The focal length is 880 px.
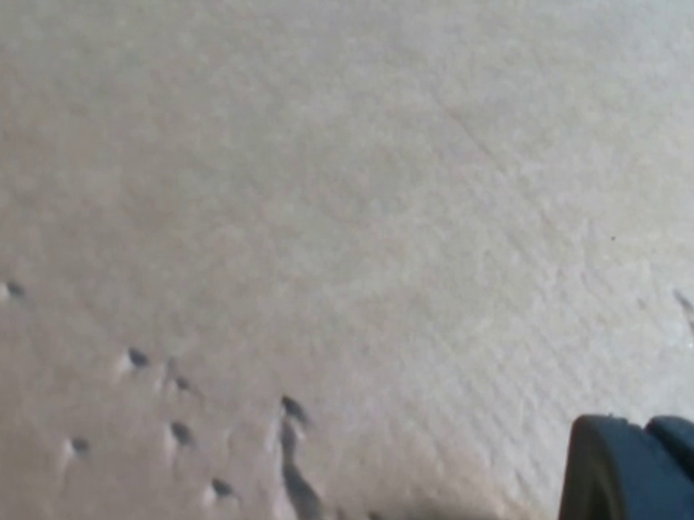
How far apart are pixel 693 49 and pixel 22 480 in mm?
241

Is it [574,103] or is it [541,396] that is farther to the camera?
[574,103]

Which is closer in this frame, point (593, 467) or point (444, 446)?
point (593, 467)

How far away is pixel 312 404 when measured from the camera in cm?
13.7

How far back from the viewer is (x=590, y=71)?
24.2 centimetres

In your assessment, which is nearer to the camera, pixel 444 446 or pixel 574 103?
pixel 444 446

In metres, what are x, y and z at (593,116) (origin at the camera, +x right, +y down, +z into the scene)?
(0.062, -0.036, 0.229)

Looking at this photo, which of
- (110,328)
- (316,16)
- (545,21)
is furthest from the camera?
(545,21)

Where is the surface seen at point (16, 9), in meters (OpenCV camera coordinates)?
(-0.060, -0.045, 0.159)

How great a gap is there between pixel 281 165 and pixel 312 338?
0.038 meters

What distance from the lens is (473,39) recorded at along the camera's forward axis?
22.5 cm

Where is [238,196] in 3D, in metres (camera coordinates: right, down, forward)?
(-0.019, -0.011, 0.156)

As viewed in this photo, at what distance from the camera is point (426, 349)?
0.508 ft

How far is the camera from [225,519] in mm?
119

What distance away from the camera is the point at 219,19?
184 mm

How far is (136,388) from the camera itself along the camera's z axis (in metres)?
0.124

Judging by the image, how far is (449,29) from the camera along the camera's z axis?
0.223 m

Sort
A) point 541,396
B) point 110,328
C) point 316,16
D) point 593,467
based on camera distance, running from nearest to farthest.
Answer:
1. point 593,467
2. point 110,328
3. point 541,396
4. point 316,16

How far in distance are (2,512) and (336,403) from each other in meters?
0.053

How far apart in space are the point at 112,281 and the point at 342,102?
0.073m

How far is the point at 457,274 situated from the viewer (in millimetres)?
171

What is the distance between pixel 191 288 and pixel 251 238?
0.056 ft
